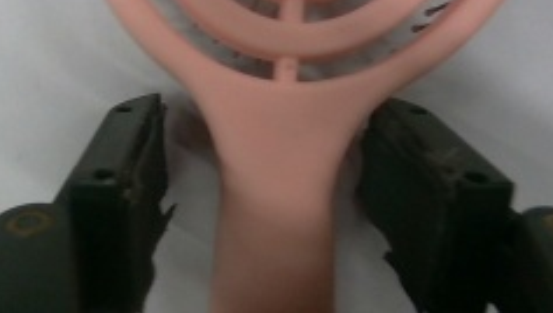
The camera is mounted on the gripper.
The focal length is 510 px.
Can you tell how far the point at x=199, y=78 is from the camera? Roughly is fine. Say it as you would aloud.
Eighty-three millimetres
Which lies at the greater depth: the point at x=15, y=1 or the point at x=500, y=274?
The point at x=15, y=1
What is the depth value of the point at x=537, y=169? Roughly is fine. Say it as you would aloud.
One hundred nineteen millimetres
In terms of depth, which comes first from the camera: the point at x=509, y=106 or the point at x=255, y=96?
The point at x=255, y=96
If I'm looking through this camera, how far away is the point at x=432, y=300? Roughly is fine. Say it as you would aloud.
Seventy-seven millimetres
